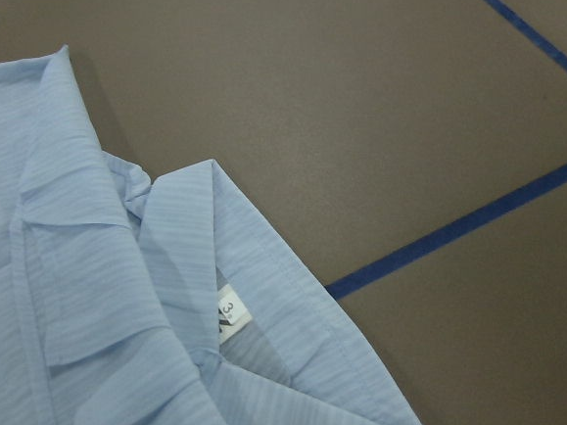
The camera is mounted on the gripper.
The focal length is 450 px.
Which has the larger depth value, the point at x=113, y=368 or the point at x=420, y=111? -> the point at x=420, y=111
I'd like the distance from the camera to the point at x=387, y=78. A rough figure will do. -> 32 centimeters
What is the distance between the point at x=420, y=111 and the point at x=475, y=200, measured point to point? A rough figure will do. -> 7 centimeters
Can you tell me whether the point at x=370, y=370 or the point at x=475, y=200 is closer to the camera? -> the point at x=370, y=370
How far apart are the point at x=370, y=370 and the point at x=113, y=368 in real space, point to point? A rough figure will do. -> 13 centimeters
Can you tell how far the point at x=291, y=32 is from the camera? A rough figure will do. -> 35 centimeters
